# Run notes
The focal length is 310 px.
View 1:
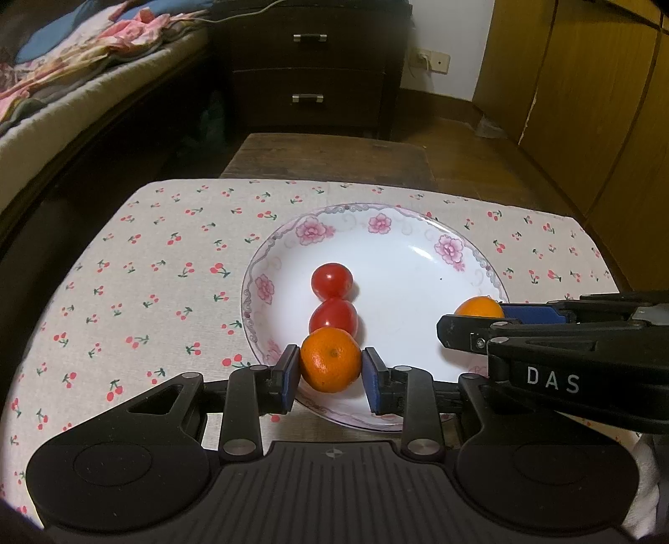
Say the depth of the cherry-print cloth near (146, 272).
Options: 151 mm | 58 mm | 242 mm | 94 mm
242 mm
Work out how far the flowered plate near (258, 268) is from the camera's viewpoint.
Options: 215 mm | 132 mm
215 mm
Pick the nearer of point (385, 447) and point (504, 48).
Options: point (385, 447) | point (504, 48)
point (385, 447)
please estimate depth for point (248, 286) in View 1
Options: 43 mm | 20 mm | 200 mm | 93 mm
200 mm
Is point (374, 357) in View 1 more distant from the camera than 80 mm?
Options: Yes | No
Yes
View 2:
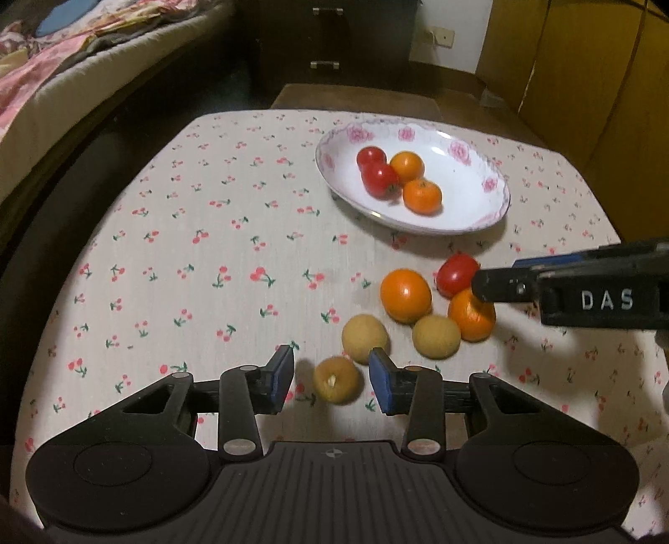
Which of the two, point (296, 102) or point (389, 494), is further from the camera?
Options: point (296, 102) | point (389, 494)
point (296, 102)
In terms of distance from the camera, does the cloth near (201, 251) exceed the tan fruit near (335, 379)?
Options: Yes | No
Yes
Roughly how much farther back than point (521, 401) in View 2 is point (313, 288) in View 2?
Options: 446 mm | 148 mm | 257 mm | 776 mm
148 mm
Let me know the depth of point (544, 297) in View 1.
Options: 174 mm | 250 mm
250 mm
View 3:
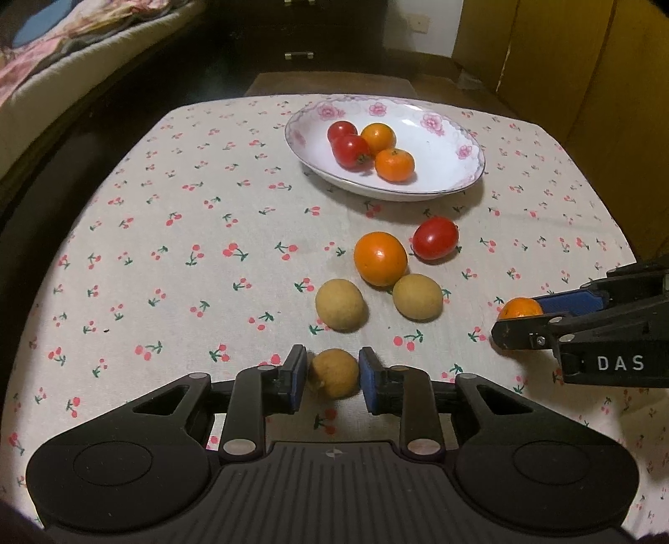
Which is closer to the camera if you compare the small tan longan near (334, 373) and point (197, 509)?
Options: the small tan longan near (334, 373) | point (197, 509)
point (197, 509)
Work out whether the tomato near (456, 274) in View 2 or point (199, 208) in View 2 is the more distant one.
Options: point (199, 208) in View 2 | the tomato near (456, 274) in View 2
point (199, 208) in View 2
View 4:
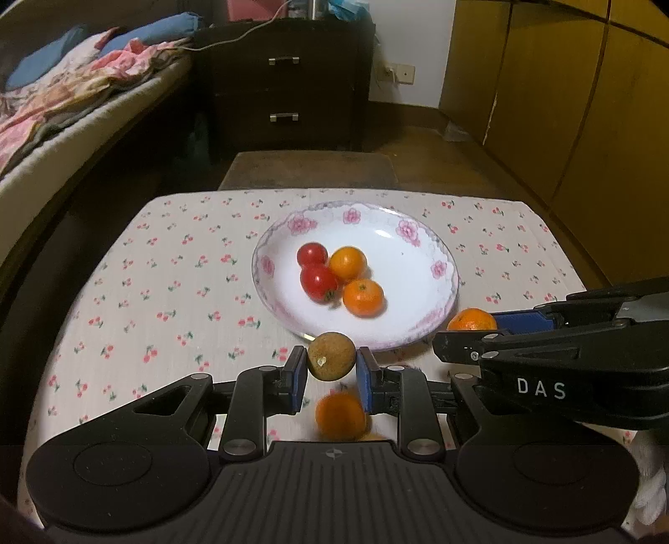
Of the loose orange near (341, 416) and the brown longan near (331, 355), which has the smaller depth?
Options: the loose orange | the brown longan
the brown longan
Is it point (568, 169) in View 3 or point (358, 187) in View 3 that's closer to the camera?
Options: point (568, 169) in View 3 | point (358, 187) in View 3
point (358, 187) in View 3
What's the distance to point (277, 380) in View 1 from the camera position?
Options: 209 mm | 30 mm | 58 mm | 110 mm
110 mm
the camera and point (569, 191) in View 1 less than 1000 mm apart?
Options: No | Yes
Yes
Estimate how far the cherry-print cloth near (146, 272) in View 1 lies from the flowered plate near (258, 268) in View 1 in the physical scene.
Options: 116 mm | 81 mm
116 mm
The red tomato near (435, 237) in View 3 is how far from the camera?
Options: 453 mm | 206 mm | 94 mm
206 mm
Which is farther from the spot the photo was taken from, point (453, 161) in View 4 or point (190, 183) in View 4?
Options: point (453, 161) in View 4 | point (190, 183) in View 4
point (453, 161) in View 4
